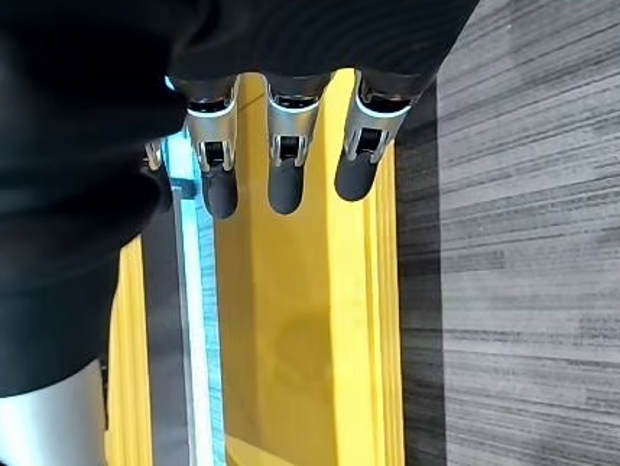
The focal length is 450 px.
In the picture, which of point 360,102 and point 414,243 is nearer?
point 360,102

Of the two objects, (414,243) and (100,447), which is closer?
(100,447)

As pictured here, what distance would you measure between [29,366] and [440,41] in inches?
3.37

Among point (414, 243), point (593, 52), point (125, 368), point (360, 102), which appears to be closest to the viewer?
point (360, 102)

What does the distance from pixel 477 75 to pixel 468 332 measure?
0.34m

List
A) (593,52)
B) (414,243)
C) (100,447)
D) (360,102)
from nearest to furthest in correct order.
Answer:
(100,447) → (360,102) → (593,52) → (414,243)

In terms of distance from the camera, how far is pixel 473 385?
0.66 metres

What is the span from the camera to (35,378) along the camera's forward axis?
0.06 meters

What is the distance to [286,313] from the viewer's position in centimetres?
67.8

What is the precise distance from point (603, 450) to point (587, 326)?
0.470 feet

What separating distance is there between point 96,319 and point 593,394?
2.056 feet

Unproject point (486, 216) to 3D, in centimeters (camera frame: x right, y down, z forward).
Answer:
(23.2, -1.9, 64.3)

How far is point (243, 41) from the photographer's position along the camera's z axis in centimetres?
7.4

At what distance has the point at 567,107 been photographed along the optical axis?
57.7 centimetres

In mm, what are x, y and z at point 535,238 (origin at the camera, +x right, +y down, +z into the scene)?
(275, 9, 599)

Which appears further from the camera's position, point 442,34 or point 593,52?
point 593,52

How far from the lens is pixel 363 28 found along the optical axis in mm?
77

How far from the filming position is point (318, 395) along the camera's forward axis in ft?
2.04

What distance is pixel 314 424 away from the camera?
2.059 feet

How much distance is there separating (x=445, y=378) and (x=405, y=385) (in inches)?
2.99

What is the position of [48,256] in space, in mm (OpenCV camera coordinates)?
(-32, 3, 53)

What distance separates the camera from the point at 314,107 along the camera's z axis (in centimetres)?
15.4

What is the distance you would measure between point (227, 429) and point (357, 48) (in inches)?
32.96
